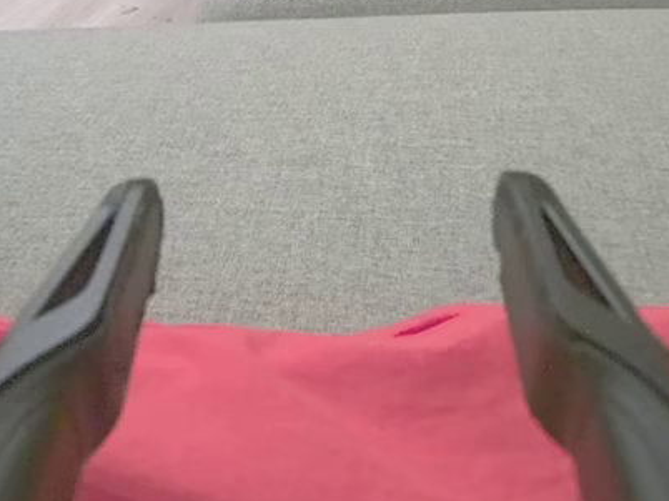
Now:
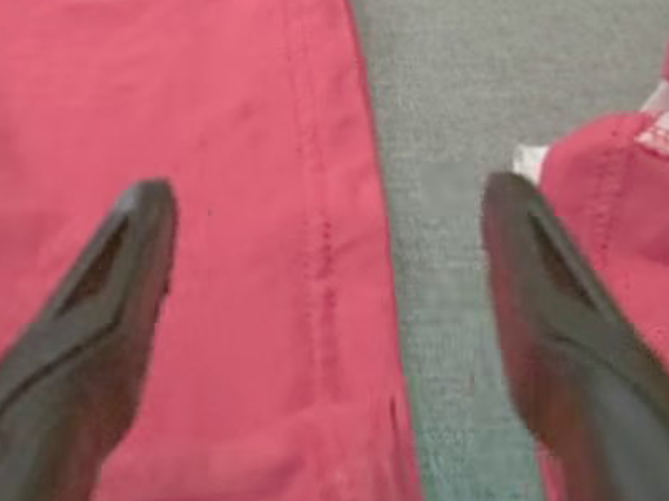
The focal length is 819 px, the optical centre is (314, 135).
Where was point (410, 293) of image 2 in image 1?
out of view
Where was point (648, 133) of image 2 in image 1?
out of view
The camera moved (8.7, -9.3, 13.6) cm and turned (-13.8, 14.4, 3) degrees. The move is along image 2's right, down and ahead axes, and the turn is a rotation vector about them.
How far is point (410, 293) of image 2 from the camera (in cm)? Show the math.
Match in image 1: out of view, so can't triangulate
Depth by eye ≈ 16.1 cm
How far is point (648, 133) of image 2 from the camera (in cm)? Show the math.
Match in image 1: out of view, so can't triangulate
Depth by eye ≈ 16.0 cm
